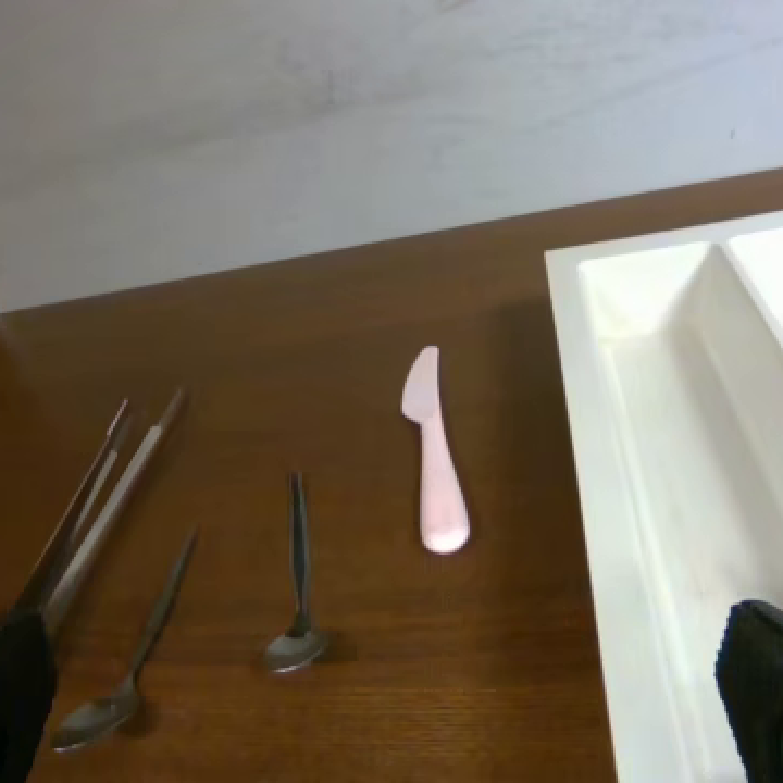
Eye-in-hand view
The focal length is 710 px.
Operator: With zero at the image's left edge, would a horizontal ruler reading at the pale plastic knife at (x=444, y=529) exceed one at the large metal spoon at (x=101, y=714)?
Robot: yes
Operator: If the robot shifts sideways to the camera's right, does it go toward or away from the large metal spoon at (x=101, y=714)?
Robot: away from
